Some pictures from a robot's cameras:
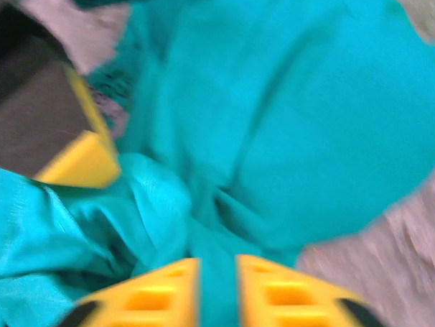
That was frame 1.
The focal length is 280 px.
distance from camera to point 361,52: 9 inches
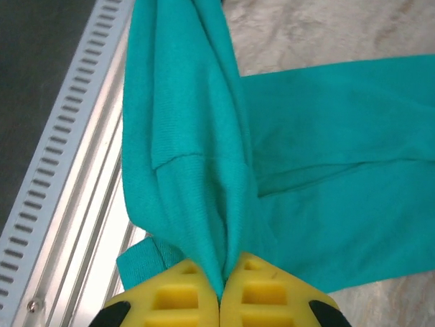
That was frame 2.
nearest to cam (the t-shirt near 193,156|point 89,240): The t-shirt near 193,156
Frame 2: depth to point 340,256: 9 inches
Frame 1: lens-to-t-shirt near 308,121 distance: 8 inches
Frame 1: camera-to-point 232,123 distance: 8 inches
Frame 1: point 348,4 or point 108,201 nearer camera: Point 108,201
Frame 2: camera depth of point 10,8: 12 inches
